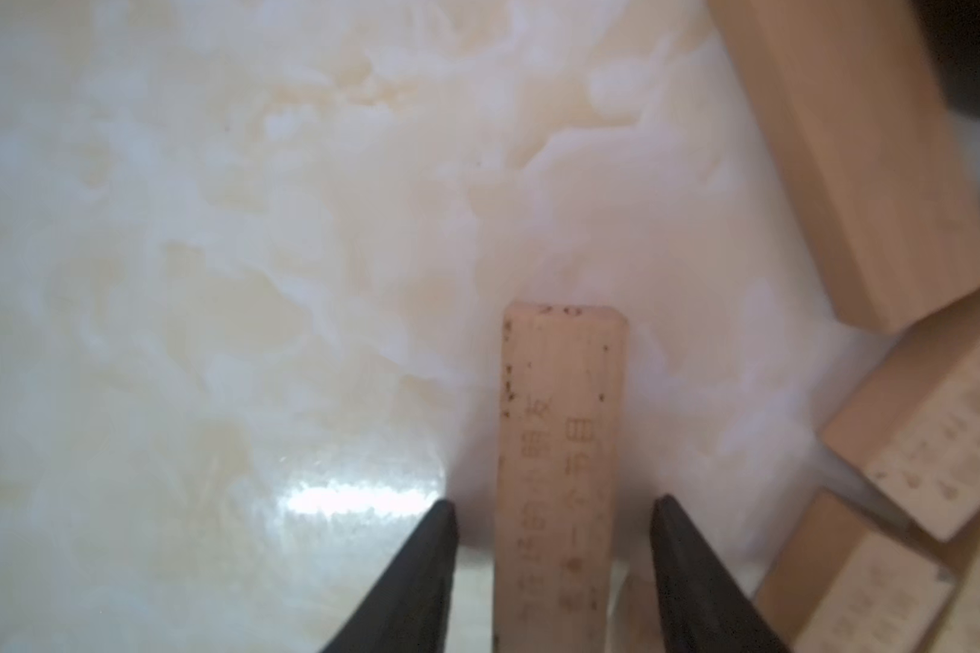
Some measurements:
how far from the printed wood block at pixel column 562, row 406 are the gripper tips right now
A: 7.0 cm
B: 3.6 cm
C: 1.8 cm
B

